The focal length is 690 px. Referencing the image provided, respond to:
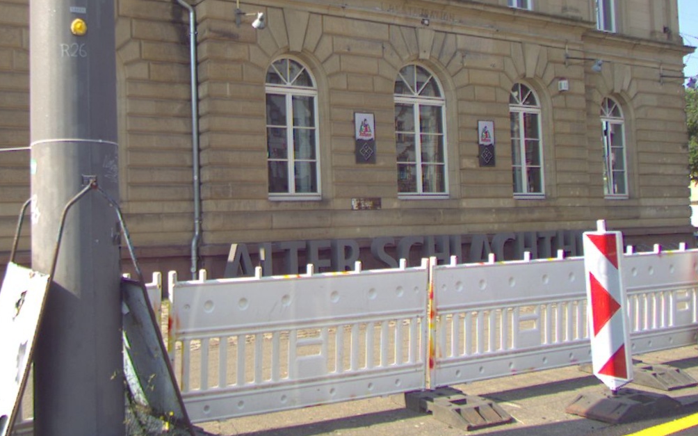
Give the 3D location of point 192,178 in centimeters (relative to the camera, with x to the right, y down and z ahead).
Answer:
(-284, -68, 1234)

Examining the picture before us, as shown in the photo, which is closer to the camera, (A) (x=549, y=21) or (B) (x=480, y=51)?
(B) (x=480, y=51)

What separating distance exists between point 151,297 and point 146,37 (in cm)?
447

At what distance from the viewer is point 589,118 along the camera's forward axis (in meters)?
18.3

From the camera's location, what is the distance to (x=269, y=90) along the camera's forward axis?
13.1 m

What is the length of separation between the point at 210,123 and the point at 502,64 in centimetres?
765

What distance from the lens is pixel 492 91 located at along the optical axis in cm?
1638

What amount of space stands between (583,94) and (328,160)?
7.82 meters

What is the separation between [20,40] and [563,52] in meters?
12.8

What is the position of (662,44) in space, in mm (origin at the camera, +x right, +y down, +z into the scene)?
(8543, -4693, 21092)

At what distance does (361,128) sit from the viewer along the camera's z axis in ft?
46.2

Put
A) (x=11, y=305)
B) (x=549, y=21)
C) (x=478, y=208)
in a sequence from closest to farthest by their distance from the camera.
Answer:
(x=11, y=305) → (x=478, y=208) → (x=549, y=21)

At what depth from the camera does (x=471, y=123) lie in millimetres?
15976

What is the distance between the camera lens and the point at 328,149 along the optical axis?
1375 cm

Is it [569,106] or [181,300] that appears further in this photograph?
[569,106]

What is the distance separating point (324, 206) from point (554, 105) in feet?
23.8

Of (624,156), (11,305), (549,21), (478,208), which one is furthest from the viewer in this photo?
(624,156)

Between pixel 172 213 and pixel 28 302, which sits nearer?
pixel 28 302

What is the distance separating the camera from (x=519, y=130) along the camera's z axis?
18.0m

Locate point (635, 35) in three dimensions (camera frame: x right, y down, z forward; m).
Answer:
(7.52, -4.73, 20.19)

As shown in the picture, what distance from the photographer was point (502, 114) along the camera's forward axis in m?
16.5

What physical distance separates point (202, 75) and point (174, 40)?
31.5 inches

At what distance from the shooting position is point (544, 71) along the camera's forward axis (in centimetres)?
1752
